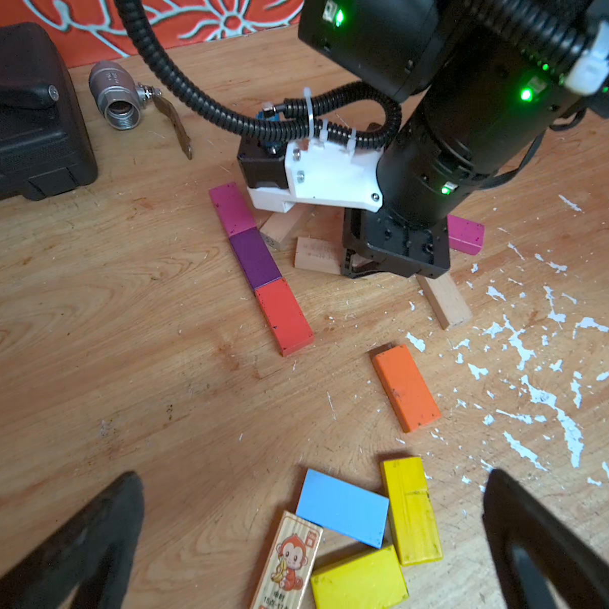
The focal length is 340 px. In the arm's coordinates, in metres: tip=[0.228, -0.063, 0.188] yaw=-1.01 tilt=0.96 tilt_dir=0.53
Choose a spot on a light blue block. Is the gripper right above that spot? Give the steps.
Light blue block: at (342, 506)
Where the gripper would land: (303, 489)
Error right in the picture ≈ 0.027 m
Error up in the picture ≈ -0.010 m
Picture right, in the arm's axes = (cos(yaw), sin(yaw)) = (cos(-1.01), sin(-1.01)) = (0.532, -0.847)
Picture up, in the arm's axes = (-sin(yaw), cos(yaw)) = (0.847, 0.532)
Move = error right * picture right + error up * picture up = 0.027 * (0.532, -0.847) + (-0.010) * (0.847, 0.532) = (0.006, -0.028) m
New position = tip + move = (0.228, -0.063) + (0.006, -0.028) = (0.234, -0.091) m
Length of the move = sqrt(0.006^2 + (-0.028)^2) = 0.029 m
Lined up (within 0.02 m)? 0.029 >= 0.02, so no
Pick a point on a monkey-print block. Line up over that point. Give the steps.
Monkey-print block: at (288, 561)
Where the gripper would land: (303, 489)
Error right in the picture ≈ -0.009 m
Error up in the picture ≈ -0.039 m
Picture right, in the arm's axes = (cos(yaw), sin(yaw)) = (cos(-1.01), sin(-1.01)) = (0.532, -0.847)
Picture up, in the arm's axes = (-sin(yaw), cos(yaw)) = (0.847, 0.532)
Move = error right * picture right + error up * picture up = -0.009 * (0.532, -0.847) + (-0.039) * (0.847, 0.532) = (-0.038, -0.013) m
New position = tip + move = (0.228, -0.063) + (-0.038, -0.013) = (0.190, -0.076) m
Length of the move = sqrt((-0.038)^2 + (-0.013)^2) = 0.040 m
Lined up before moving (within 0.02 m)? 0.040 >= 0.02, so no
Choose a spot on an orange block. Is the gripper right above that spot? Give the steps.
Orange block: at (405, 387)
Where the gripper would land: (303, 489)
Error right in the picture ≈ 0.081 m
Error up in the picture ≈ 0.067 m
Picture right, in the arm's axes = (cos(yaw), sin(yaw)) = (cos(-1.01), sin(-1.01)) = (0.532, -0.847)
Picture up, in the arm's axes = (-sin(yaw), cos(yaw)) = (0.847, 0.532)
Move = error right * picture right + error up * picture up = 0.081 * (0.532, -0.847) + 0.067 * (0.847, 0.532) = (0.100, -0.033) m
New position = tip + move = (0.228, -0.063) + (0.100, -0.033) = (0.328, -0.096) m
Length of the move = sqrt(0.100^2 + (-0.033)^2) = 0.105 m
Lined up (within 0.02 m)? 0.105 >= 0.02, so no
